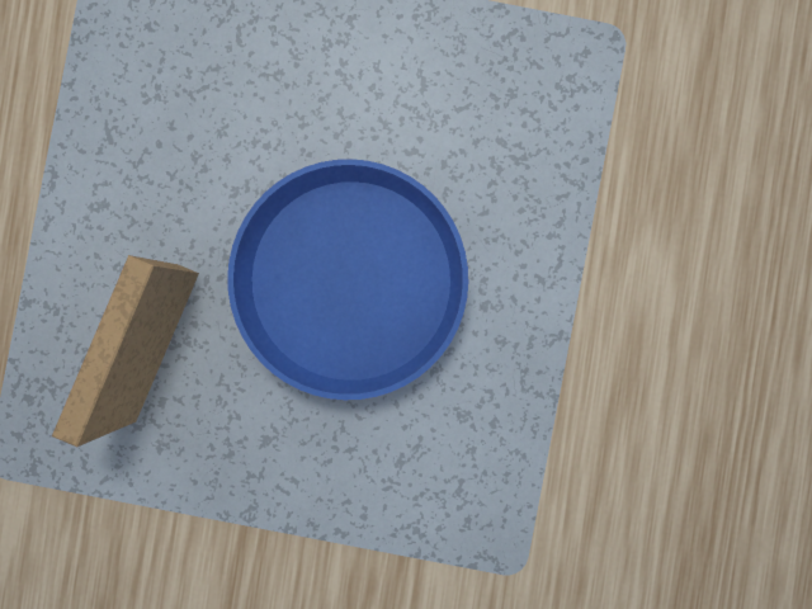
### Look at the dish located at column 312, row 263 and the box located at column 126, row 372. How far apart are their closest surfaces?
about 20 millimeters

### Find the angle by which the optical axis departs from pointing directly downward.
about 0 deg

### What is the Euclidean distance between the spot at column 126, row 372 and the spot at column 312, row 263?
about 102 millimeters

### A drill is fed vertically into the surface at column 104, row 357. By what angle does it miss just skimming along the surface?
about 89 deg

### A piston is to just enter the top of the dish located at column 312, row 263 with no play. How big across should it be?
about 111 millimeters

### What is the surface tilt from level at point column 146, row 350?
about 90 deg

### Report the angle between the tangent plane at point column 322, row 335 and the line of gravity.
about 90 deg

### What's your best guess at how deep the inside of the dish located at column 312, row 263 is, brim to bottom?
about 19 millimeters

